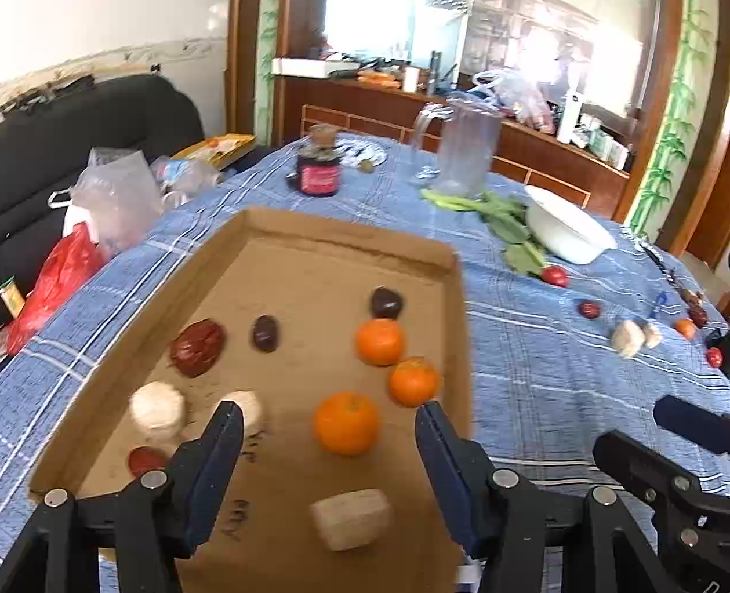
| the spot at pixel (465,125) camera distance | 422 millimeters |
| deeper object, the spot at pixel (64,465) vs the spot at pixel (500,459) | the spot at pixel (500,459) |
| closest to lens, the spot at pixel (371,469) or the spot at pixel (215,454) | the spot at pixel (215,454) |
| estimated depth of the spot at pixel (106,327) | 216 millimeters |
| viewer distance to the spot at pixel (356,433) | 173 millimeters |
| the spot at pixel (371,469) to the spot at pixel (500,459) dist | 86 millimeters |
